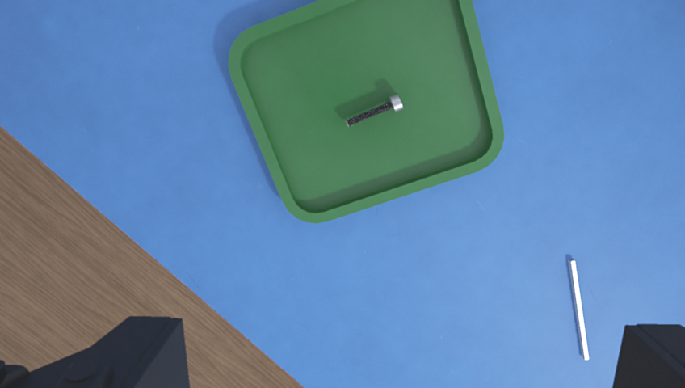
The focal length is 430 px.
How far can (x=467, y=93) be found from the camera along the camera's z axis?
271mm

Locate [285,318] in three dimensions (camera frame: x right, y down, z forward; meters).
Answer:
(-0.043, 0.093, 0.323)

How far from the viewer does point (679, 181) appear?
289mm

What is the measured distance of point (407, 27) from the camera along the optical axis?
260 mm

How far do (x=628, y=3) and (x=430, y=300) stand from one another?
8.97 inches

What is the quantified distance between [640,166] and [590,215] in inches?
1.72

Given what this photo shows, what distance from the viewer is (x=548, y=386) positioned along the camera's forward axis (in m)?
0.338

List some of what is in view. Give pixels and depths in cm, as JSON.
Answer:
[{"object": "tray", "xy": [355, 74], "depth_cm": 26.9}, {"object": "bolt", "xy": [380, 109], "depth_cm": 26.7}]

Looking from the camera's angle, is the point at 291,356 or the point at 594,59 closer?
the point at 594,59

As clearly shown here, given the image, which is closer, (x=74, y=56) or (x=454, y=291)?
(x=74, y=56)

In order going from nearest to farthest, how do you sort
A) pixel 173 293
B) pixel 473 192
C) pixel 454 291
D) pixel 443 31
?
pixel 443 31 < pixel 473 192 < pixel 454 291 < pixel 173 293

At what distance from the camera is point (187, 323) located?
4.591 feet

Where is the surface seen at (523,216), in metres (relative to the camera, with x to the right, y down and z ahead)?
(0.126, 0.015, 0.297)

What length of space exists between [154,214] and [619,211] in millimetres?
322

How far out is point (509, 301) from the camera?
0.316 m

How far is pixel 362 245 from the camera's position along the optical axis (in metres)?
0.305

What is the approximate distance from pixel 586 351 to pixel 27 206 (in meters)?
1.490

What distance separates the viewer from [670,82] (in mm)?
271
